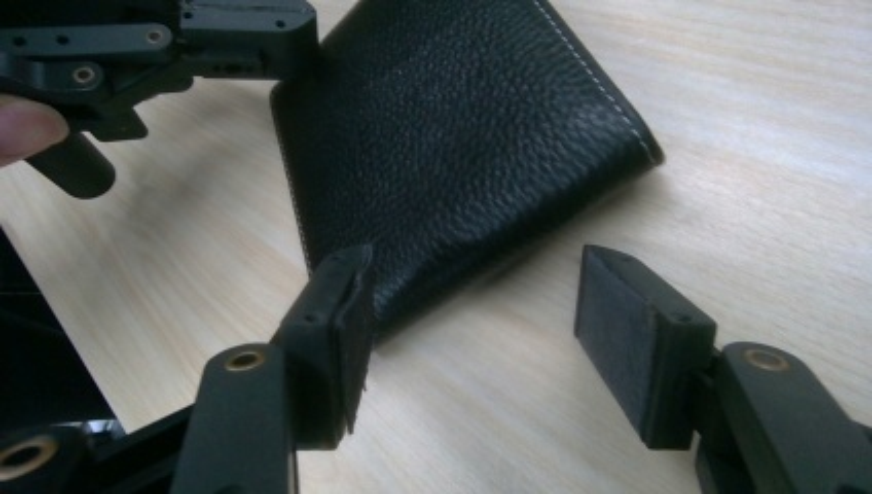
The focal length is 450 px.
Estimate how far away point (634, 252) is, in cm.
10.5
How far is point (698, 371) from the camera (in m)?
0.067
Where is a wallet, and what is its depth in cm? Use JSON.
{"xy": [461, 128], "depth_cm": 11.7}
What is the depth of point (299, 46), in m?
0.148
